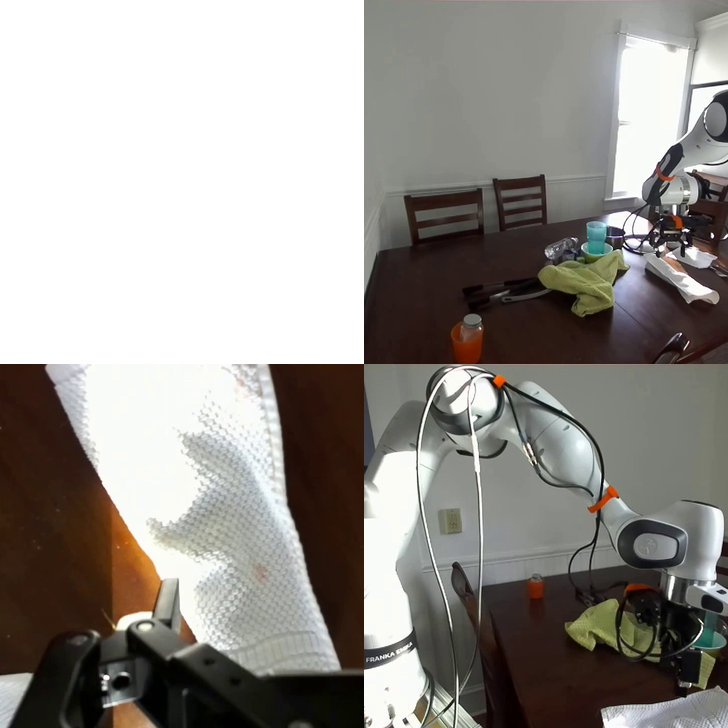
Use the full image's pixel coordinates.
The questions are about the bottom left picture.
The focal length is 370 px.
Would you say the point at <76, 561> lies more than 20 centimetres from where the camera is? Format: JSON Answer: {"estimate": true}
